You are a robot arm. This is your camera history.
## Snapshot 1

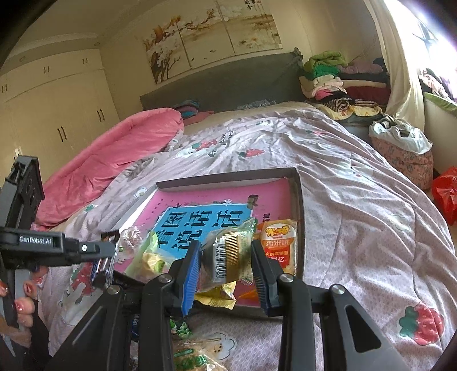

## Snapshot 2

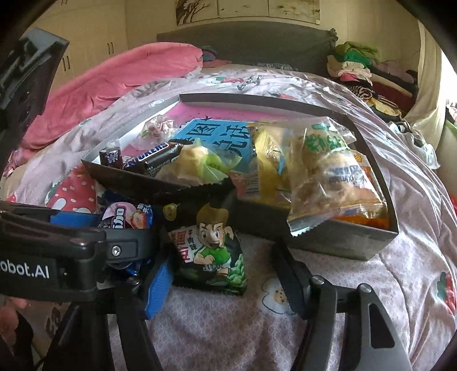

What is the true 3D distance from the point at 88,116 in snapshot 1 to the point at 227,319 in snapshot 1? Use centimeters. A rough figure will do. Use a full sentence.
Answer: Measured point to point, the point at 88,116 in snapshot 1 and the point at 227,319 in snapshot 1 are 302 cm apart.
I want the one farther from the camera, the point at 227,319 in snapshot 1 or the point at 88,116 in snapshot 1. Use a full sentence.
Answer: Between the point at 88,116 in snapshot 1 and the point at 227,319 in snapshot 1, the one that lies farther from the camera is the point at 88,116 in snapshot 1.
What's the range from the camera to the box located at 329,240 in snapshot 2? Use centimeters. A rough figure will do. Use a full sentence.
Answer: The box located at 329,240 in snapshot 2 has a depth from the camera of 9 cm.
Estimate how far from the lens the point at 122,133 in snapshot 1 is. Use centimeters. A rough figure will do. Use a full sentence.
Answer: The camera is separated from the point at 122,133 in snapshot 1 by 80 cm.
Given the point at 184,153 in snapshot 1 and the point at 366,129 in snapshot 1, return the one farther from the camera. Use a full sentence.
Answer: Between the point at 184,153 in snapshot 1 and the point at 366,129 in snapshot 1, the object deeper in the scene is the point at 366,129 in snapshot 1.
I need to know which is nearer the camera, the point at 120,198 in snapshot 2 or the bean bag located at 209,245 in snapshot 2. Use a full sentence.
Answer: The point at 120,198 in snapshot 2 and the bean bag located at 209,245 in snapshot 2 differ in depth, and the closer of them is the bean bag located at 209,245 in snapshot 2.
